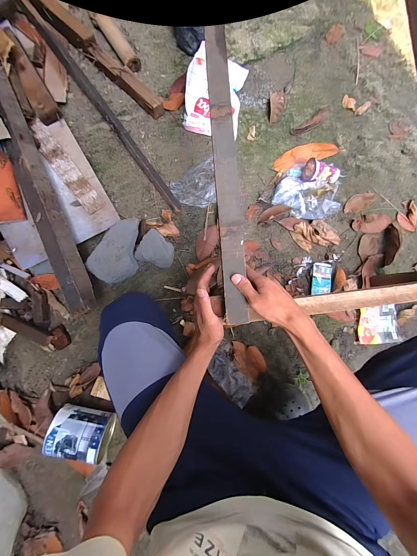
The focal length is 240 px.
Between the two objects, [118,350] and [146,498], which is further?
[118,350]

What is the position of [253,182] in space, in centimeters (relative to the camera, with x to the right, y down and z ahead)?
(14.3, -30.5, 75.8)

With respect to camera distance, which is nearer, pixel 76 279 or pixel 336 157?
pixel 76 279

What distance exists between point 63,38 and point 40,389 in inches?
42.00

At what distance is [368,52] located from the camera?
2.685ft

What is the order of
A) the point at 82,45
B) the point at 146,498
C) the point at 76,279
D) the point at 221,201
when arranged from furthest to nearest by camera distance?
the point at 82,45, the point at 76,279, the point at 221,201, the point at 146,498

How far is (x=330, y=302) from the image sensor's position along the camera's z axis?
1.551ft

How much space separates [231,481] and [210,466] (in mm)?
39

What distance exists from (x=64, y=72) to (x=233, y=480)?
1144mm

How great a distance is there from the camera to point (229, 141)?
1.482ft

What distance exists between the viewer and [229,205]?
17.32 inches

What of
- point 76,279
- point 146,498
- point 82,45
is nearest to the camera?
point 146,498

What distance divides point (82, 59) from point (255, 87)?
0.570 meters

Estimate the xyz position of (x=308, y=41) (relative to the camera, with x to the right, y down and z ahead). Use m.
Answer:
(0.340, -0.807, 0.810)

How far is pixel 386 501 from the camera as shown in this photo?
0.917 ft

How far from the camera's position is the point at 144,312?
0.506 m

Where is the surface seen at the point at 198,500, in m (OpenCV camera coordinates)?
(-0.015, 0.338, 0.360)

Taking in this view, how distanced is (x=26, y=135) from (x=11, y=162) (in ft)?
0.257

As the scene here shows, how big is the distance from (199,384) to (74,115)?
0.878 m

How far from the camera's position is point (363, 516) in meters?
0.378

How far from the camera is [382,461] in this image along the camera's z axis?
0.289 m

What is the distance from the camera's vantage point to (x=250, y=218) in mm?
746

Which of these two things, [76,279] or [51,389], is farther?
[51,389]
